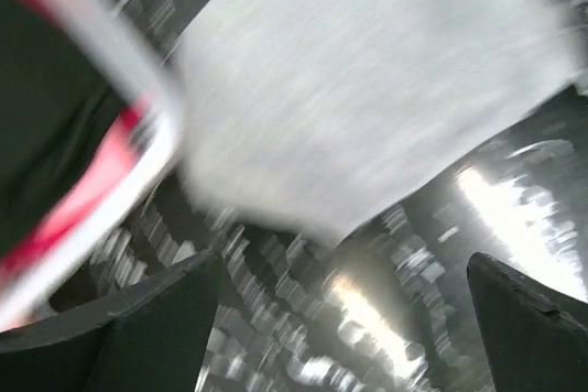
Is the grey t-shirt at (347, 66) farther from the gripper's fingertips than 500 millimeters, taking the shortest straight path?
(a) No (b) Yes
a
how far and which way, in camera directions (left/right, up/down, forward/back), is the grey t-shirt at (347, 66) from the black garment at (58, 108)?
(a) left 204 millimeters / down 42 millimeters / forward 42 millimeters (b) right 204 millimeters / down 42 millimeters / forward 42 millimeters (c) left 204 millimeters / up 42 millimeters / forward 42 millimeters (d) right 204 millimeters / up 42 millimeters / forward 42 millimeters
d
